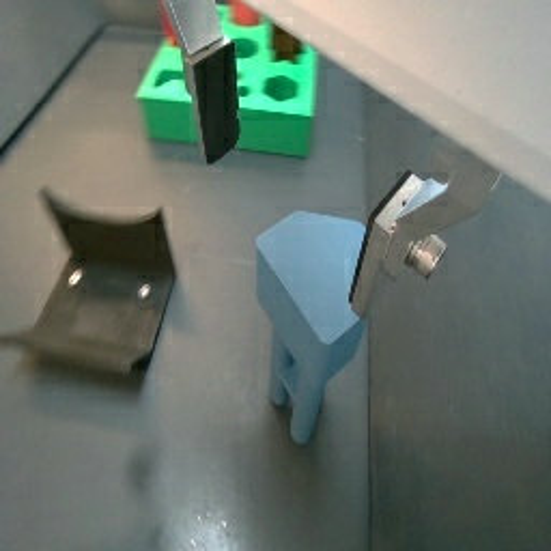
closest to lens, point (323, 407) or point (246, 140):
point (323, 407)
line length point (461, 521) to point (246, 158):
38 centimetres
closest between point (427, 366) and point (461, 521):
point (461, 521)
nearer the camera, point (246, 158) or point (358, 65):
point (358, 65)
depth reading for point (483, 412):
22 centimetres
Euclidean distance point (358, 65) to point (323, 407):
26 centimetres
range point (483, 412) to point (427, 366):
5 centimetres
